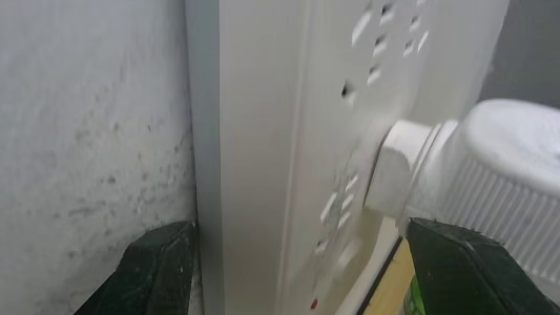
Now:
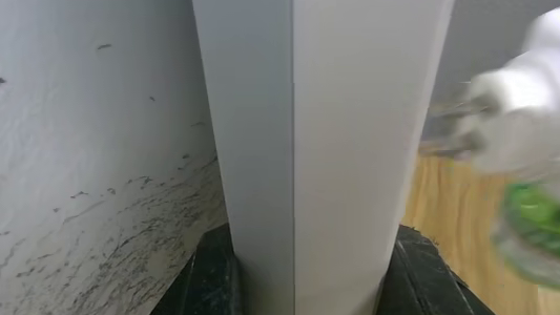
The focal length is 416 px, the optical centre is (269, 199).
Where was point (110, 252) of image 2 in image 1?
moved
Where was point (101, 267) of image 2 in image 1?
moved
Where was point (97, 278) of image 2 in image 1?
moved
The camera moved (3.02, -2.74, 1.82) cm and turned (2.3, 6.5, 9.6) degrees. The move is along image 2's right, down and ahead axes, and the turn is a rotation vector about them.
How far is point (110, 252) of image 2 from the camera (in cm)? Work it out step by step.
In image 1: it moved, so can't triangulate
Depth by eye ≈ 8.8 cm
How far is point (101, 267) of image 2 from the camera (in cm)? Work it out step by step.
In image 1: it moved, so can't triangulate
Depth by eye ≈ 8.8 cm
